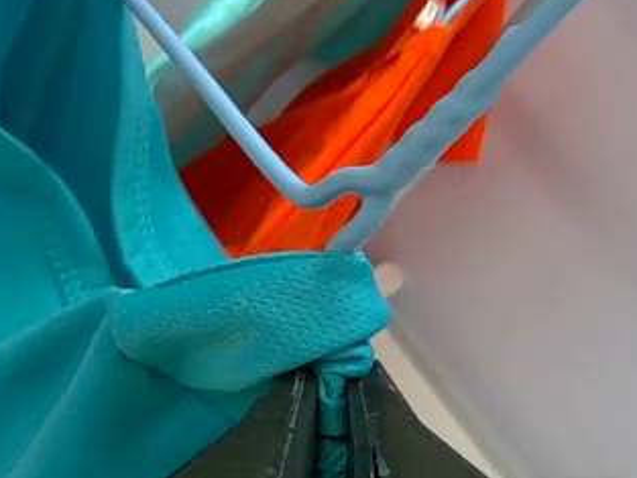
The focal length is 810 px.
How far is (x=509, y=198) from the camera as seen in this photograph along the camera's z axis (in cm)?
68.1

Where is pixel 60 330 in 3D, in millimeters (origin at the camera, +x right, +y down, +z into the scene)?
(-49, 18, 153)

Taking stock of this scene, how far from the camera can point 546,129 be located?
64.2 centimetres

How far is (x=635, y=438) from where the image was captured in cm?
67.1

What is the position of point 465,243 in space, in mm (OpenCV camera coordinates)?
(132, 4, 723)

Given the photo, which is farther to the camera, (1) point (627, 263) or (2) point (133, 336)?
(1) point (627, 263)

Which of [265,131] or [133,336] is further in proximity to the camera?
[265,131]

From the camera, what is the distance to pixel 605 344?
2.180ft

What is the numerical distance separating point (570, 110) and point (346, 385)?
1.795 ft

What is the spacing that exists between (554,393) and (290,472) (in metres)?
0.656

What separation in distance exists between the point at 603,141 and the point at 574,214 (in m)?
0.065

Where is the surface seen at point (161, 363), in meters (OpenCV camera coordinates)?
(-0.026, 0.021, 0.135)

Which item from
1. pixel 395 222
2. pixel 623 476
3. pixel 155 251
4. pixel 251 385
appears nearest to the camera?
pixel 251 385

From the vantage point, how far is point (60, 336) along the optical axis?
15.4 cm

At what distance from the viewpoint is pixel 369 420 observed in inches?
4.31

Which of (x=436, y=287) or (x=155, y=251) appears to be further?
(x=436, y=287)

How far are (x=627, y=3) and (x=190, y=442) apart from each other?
537 millimetres

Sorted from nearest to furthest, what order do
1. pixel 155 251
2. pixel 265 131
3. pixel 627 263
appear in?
pixel 155 251 < pixel 265 131 < pixel 627 263

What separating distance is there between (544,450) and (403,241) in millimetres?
235

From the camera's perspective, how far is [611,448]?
2.256ft

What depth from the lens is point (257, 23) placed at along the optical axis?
0.400m

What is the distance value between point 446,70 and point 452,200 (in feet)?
0.942

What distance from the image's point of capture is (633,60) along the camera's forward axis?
581 millimetres
